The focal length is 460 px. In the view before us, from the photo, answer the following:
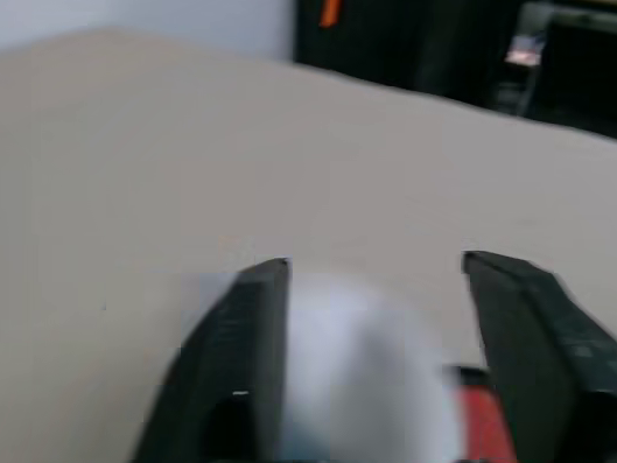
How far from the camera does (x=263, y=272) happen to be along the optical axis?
0.290 feet

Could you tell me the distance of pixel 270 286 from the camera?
8.4cm

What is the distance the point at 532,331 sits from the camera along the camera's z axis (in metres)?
0.073

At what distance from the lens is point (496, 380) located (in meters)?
0.089

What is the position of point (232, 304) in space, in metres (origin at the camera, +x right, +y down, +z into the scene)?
(-0.012, 0.012, 0.077)

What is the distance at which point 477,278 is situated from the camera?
10.1 centimetres

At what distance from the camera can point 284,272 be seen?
3.82 inches

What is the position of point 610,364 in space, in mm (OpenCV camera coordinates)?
(44, 20, 66)

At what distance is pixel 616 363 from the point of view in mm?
66

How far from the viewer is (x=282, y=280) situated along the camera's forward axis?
0.097 metres

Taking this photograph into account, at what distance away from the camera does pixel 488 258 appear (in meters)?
0.097

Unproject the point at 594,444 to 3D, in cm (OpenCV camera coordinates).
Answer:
(4.3, 3.2, 6.8)
